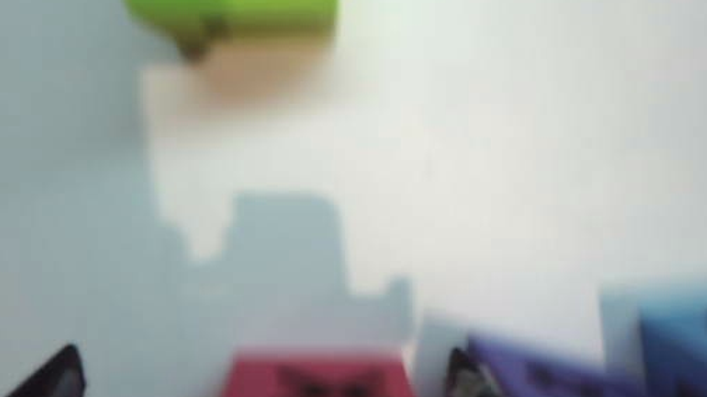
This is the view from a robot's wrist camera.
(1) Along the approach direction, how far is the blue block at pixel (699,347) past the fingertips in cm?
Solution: 5 cm
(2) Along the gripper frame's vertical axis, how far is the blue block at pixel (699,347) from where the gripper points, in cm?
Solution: down: 5 cm
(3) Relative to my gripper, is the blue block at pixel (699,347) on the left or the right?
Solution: right
